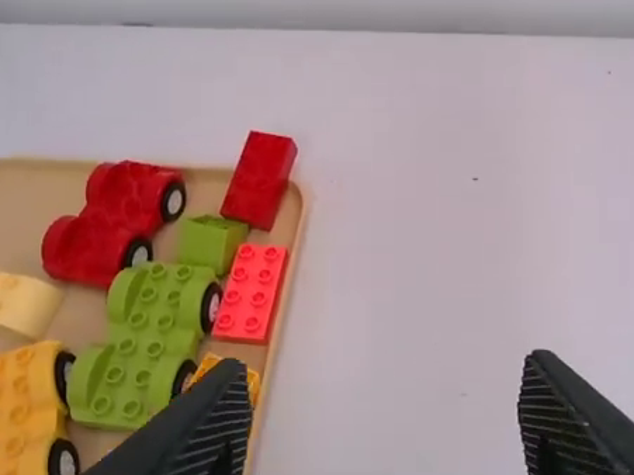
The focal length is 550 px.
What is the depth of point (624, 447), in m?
0.06
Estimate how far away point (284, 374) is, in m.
0.31
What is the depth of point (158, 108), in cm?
45.7
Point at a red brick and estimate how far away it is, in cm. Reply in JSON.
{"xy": [260, 181], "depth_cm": 36.3}
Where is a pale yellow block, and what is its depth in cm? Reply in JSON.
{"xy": [10, 301], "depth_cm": 32.2}
